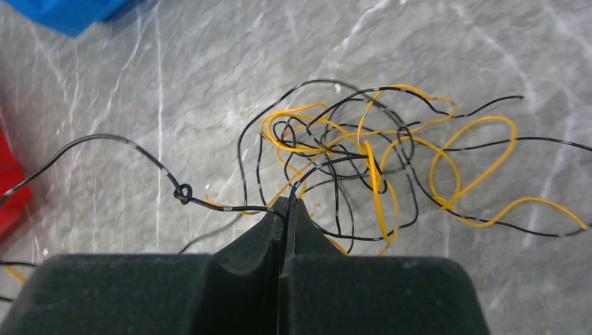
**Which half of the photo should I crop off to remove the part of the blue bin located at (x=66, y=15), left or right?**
left

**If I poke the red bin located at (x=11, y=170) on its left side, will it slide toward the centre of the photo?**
yes

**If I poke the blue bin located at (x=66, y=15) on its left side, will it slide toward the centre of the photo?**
yes

